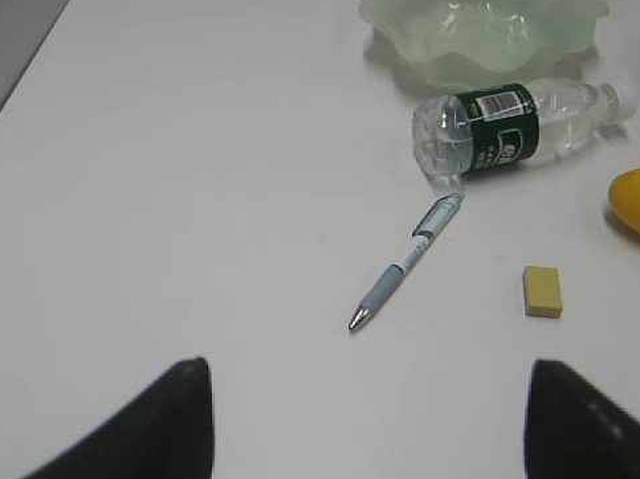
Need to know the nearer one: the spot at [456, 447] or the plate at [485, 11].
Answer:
The spot at [456, 447].
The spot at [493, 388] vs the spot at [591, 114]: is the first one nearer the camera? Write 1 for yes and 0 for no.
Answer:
1
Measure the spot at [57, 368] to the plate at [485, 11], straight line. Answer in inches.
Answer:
19.5 inches.
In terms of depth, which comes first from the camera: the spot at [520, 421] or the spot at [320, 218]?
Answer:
The spot at [520, 421].
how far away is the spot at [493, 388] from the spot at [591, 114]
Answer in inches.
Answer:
9.2 inches.
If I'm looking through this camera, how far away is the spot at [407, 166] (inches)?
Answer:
19.7 inches.
